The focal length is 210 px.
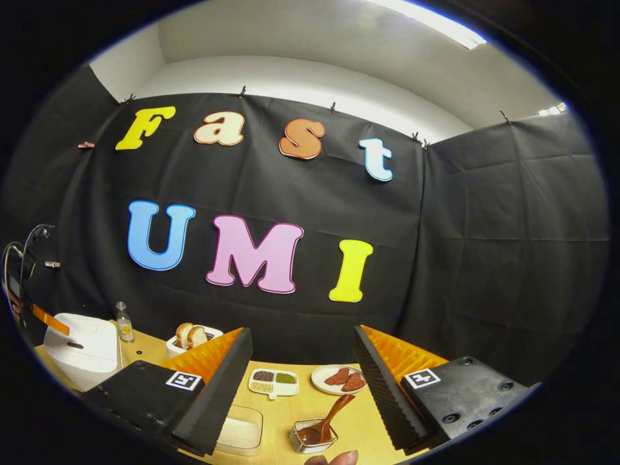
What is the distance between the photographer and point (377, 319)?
863 millimetres

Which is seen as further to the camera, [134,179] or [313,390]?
[134,179]

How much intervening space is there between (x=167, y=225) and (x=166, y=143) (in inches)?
17.00

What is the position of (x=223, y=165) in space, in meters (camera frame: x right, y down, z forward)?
(-0.359, -0.326, 0.775)

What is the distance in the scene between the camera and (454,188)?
0.87 m

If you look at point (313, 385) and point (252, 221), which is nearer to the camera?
point (313, 385)

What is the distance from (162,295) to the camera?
66.4cm

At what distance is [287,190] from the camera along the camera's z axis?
835 mm

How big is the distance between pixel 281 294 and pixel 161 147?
35.74 inches

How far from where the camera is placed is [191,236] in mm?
719

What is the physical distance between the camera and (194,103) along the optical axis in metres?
0.72

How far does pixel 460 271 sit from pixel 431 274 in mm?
155

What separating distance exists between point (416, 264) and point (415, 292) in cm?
15.9

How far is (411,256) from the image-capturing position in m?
0.95

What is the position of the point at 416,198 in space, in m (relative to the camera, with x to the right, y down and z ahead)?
(0.584, -0.211, 1.007)

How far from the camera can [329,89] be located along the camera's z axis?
1006mm

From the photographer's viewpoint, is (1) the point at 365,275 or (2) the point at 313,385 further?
(1) the point at 365,275
